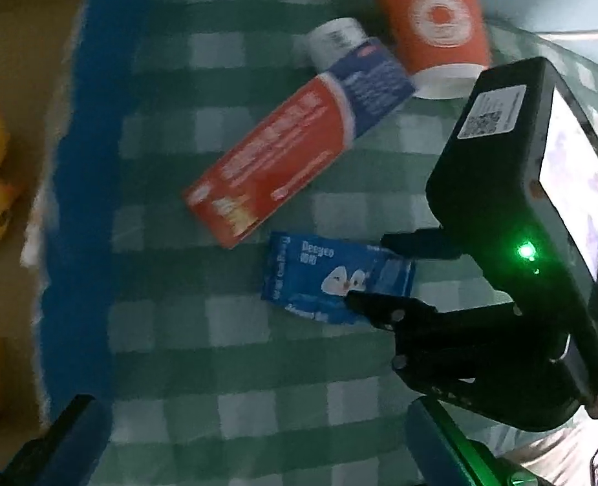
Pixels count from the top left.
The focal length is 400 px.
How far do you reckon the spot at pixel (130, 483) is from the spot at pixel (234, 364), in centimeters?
11.2 cm
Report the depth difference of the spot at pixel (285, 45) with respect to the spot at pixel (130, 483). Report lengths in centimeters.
5.2 cm
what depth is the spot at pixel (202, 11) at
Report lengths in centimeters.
25.5 cm
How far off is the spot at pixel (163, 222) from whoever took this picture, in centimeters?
23.8 cm
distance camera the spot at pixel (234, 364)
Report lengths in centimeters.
23.8 cm
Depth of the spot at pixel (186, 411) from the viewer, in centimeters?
22.9 cm
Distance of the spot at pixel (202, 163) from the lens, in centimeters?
24.6 cm
